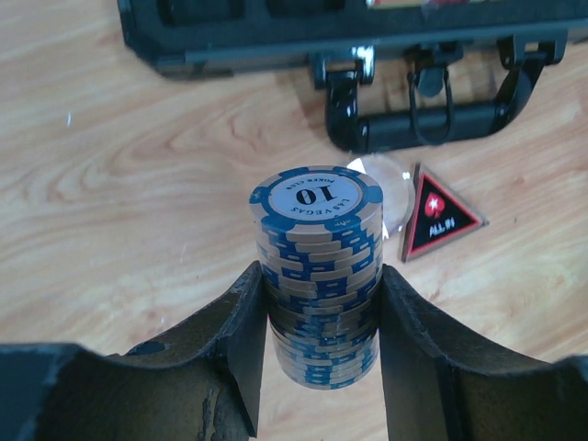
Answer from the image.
> Does the spot at pixel [494, 201] appear closer to the camera than the spot at pixel [393, 130] in this picture? Answer yes or no.
no
> How far from the camera would you say the spot at pixel [216, 274] is?
26.7 cm
> How far off is the spot at pixel [73, 52] from whoever took this picture?
24.2 cm
> Not the pixel distance, the real one: how far is the spot at pixel [216, 274] from the spot at pixel [34, 74]?
15.6 cm
> Distance of the spot at pixel [34, 74] from the lens?
24.1 cm
> Along the viewing direction, how far away is the spot at pixel [68, 226]?
25.4 cm
> The spot at pixel [158, 99] is how far from the camera?
25.0 cm
